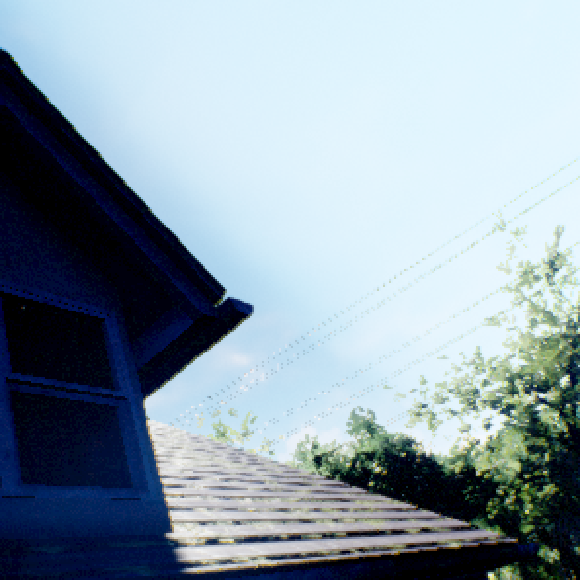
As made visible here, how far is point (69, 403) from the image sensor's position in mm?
4103

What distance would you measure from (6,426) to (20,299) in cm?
101

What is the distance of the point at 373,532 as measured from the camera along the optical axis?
17.3 ft

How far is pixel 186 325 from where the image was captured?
183 inches

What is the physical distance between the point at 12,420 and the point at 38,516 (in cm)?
60

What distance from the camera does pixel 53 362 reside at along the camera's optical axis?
13.8ft

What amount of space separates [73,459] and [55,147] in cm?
211

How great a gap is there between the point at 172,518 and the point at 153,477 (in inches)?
17.3

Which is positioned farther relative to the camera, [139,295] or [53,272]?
[139,295]

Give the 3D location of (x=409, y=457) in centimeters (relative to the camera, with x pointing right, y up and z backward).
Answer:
(1174, -1691, -6016)

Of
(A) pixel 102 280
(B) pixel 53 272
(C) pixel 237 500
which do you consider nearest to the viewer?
(B) pixel 53 272

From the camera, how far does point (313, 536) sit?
4.59 meters

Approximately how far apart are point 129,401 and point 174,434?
18.3ft

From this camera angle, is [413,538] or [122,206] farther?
[413,538]

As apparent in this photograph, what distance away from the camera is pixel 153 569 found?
9.86 ft

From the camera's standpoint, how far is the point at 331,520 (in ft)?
17.6

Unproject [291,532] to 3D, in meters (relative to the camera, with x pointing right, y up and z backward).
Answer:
(0.01, -1.88, -4.56)

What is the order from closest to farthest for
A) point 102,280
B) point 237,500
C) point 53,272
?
point 53,272
point 102,280
point 237,500

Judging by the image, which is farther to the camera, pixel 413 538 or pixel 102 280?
pixel 413 538

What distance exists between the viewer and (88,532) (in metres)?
3.33

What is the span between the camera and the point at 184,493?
16.8ft

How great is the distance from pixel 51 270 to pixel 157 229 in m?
0.79

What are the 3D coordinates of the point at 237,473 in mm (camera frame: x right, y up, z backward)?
(-616, -2138, -6920)
